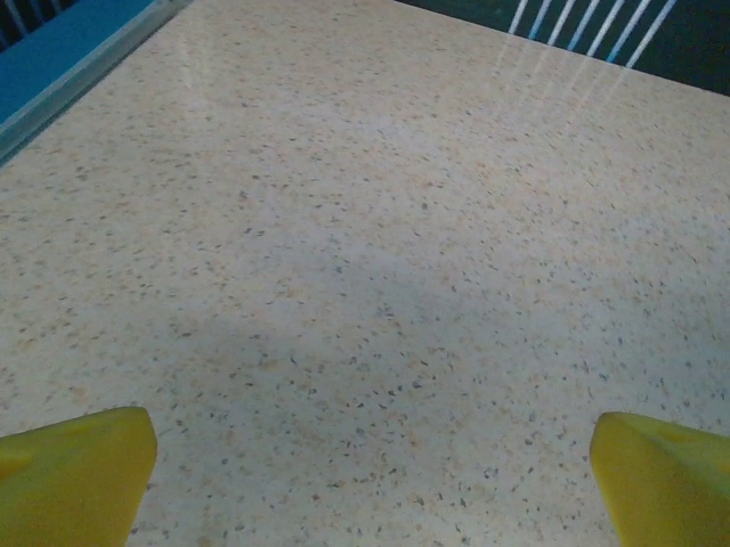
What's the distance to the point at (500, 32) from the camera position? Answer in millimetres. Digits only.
401

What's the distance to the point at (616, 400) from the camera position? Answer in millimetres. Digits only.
208

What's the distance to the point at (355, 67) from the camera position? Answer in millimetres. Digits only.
334

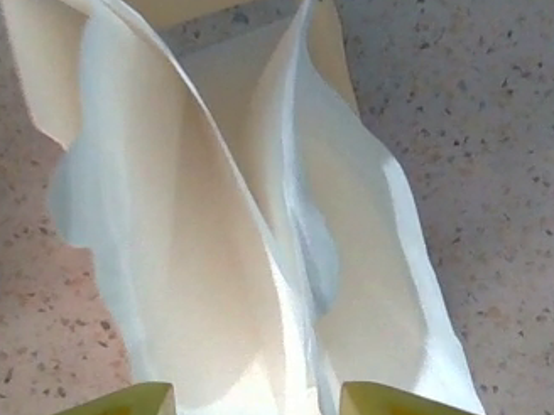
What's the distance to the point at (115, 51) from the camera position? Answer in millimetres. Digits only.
100

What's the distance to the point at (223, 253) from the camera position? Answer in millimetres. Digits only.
121

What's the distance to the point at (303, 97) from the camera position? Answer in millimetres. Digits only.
100

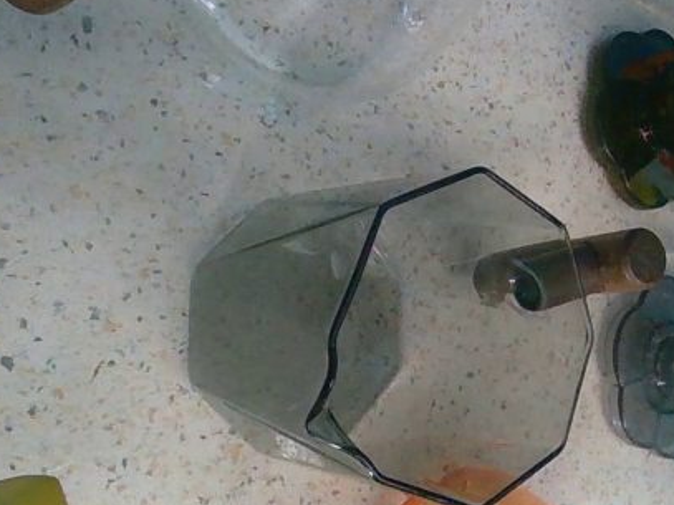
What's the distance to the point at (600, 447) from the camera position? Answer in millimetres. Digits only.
315

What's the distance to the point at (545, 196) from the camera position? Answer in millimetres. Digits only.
304

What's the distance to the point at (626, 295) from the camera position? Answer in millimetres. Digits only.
330

